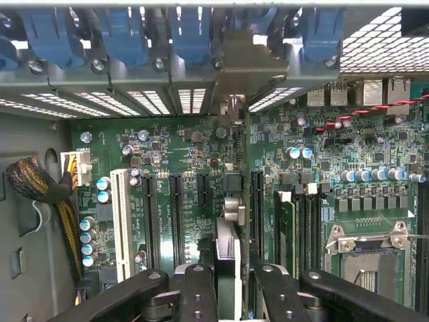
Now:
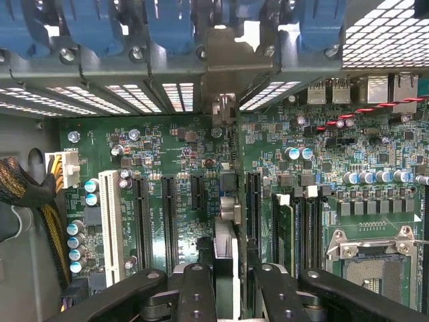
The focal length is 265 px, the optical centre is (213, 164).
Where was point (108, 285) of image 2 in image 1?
[118, 279]
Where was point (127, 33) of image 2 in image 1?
[150, 45]
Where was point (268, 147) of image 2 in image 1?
[270, 147]
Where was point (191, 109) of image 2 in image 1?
[198, 111]
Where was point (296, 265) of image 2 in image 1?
[297, 259]
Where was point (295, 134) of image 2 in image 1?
[295, 134]
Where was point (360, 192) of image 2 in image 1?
[357, 190]
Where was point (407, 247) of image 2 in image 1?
[401, 241]
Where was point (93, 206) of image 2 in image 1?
[104, 203]
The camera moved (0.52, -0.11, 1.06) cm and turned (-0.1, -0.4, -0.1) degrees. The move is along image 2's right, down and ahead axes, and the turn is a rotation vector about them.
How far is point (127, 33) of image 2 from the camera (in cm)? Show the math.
In image 1: (150, 45)
Lens distortion: small
Without the rotation = (150, 45) rotated by (0.1, 0.4, 0.1) degrees = (152, 45)
Parallax in x = 152 - 127 = 25 px
Pixels from centre = 152 - 213 = -61 px
Depth = (focal length · move right - pixels from centre · move ahead) / parallax = (265 · 0.52 - (-61) · 1.06) / 25 = (137.8 - (-64.66)) / 25 = 202.46 / 25 = 8.1 cm
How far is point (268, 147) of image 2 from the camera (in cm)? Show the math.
In image 1: (270, 147)
Lens distortion: small
Without the rotation = (270, 147) rotated by (0.1, 0.4, 0.1) degrees = (272, 147)
Parallax in x = 272 - 268 = 4 px, too small to triangulate
Estimated depth ≈ 19.5 cm
